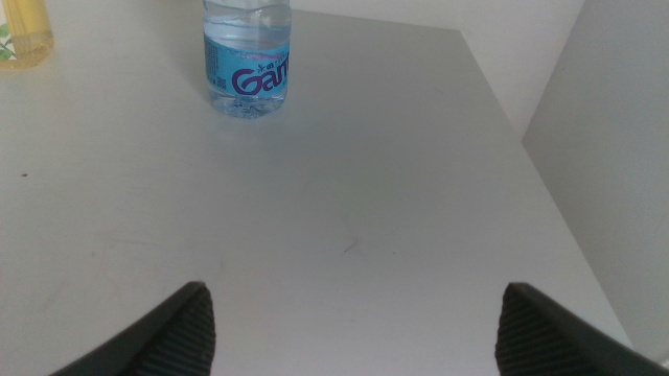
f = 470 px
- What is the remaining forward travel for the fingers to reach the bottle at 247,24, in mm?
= 260
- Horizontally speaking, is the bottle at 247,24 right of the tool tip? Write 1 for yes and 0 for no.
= 0
